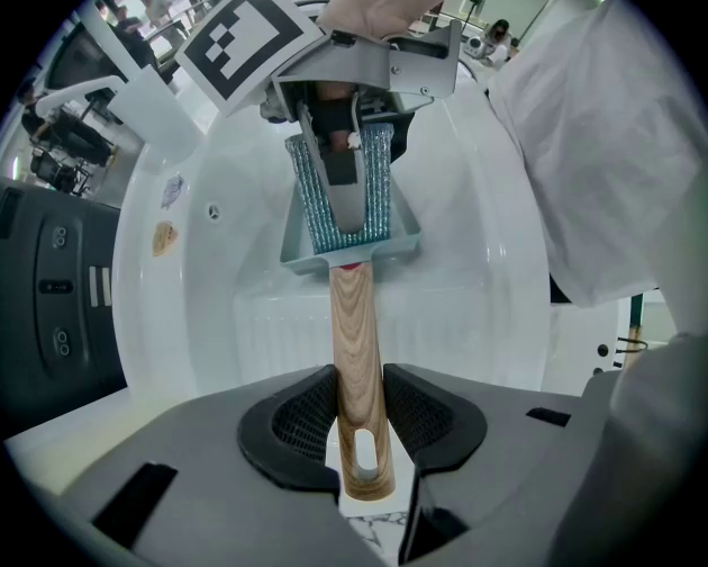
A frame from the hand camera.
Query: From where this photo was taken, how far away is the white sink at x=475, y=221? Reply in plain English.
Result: Seen from the camera, the white sink at x=475, y=221 lies at a depth of 6.4 in.
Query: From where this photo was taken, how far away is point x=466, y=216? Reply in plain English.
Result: Seen from the camera, point x=466, y=216 lies at a depth of 6.5 in.
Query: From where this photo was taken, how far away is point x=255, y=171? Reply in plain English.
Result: Seen from the camera, point x=255, y=171 lies at a depth of 8.8 in.
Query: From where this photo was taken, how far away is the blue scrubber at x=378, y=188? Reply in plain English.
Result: Seen from the camera, the blue scrubber at x=378, y=188 lies at a depth of 5.1 in.
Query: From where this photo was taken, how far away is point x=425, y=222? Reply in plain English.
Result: Seen from the camera, point x=425, y=222 lies at a depth of 6.8 in.
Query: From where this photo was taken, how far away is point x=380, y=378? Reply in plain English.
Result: Seen from the camera, point x=380, y=378 lies at a depth of 4.1 in.
